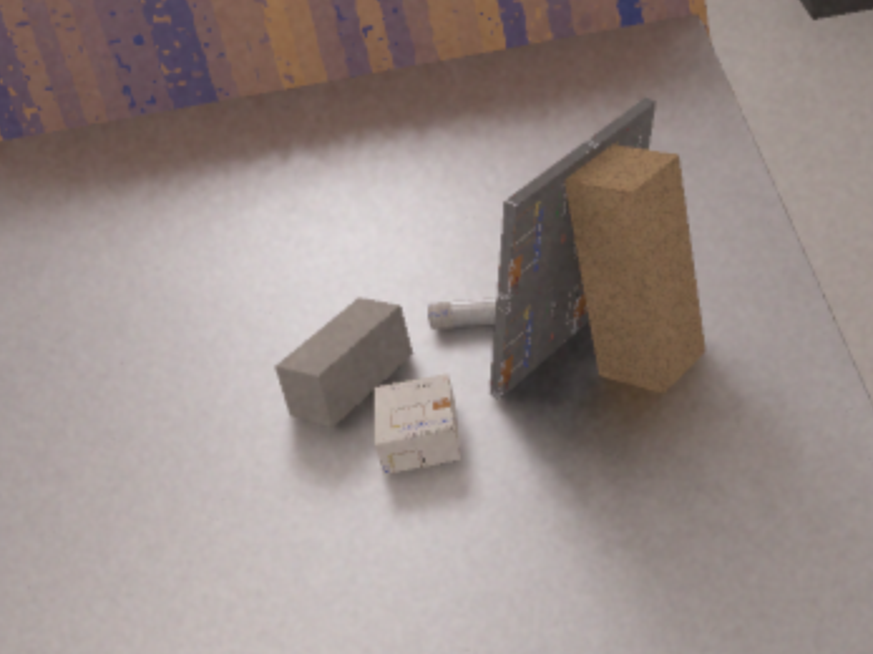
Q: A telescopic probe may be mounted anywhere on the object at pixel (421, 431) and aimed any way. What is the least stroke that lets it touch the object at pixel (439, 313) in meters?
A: Around 0.097 m
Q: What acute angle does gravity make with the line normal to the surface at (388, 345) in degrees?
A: Around 90°
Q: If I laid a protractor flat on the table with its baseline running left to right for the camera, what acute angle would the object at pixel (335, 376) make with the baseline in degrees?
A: Around 54°
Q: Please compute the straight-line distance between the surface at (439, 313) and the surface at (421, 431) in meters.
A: Around 0.171 m
